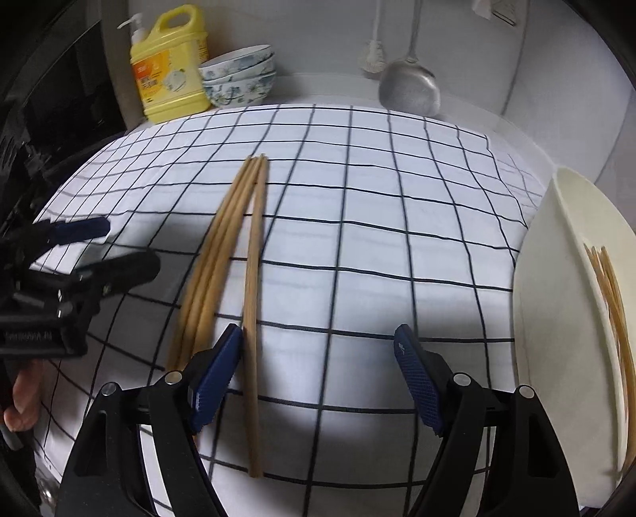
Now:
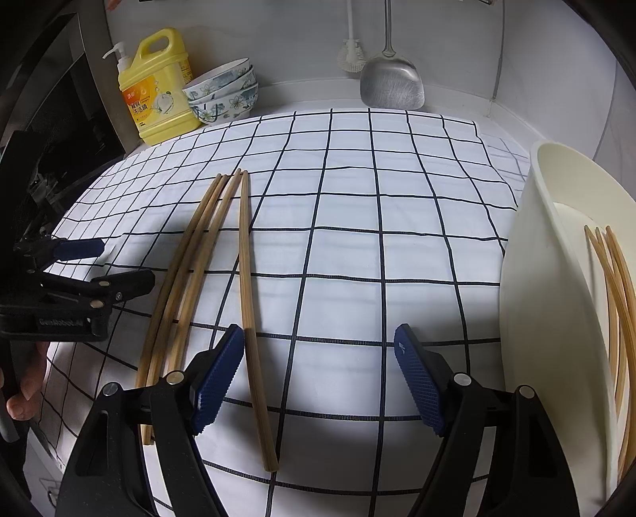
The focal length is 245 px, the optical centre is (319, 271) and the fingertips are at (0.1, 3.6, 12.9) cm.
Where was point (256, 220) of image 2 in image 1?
[280, 208]
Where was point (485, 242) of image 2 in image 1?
[498, 251]
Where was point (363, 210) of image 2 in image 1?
[389, 209]
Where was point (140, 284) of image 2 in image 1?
[144, 269]
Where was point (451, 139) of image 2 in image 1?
[465, 150]
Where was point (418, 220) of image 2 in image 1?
[440, 225]
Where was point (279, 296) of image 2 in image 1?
[310, 288]
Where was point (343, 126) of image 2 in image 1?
[363, 124]
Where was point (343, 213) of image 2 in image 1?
[369, 210]
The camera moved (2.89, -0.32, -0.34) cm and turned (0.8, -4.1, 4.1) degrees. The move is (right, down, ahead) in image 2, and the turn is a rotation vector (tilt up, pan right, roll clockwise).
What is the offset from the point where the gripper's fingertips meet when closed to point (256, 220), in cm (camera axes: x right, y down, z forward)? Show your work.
Same point in image 1: (280, 208)
Lens distortion: small
With the camera's turn undone = (280, 208) rotated by (-0.8, 4.1, -4.1) degrees = (294, 214)
Shift in x = 294 − 256 = 38 px
Pixels from centre = 294 − 319 = -25 px
Depth = (focal length × move right − pixels from centre × move ahead) ÷ shift = (245 × 2.89 − (-25) × (-0.34)) ÷ 38 = (708.05 − 8.5) ÷ 38 = 699.55 ÷ 38 = 18.4 cm
Right of the camera ≈ -4.9 cm
Down from the camera ≈ -4.0 cm
From the fingertips = (right, down, depth) − fingertips = (-4.9, -4.0, 18.4) − (0.1, 3.6, 12.9) = (-5.0, -7.6, 5.5) cm
Between the fingers? no
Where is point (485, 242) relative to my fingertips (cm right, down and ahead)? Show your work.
Same point in image 1: (498, 251)
Lens distortion: too large to triangulate
Depth ≈ 14.6 cm
Right of the camera ≈ 12.0 cm
Down from the camera ≈ -2.1 cm
From the fingertips = (right, down, depth) − fingertips = (12.0, -2.1, 14.6) − (0.1, 3.6, 12.9) = (11.9, -5.7, 1.7) cm
Between the fingers? no
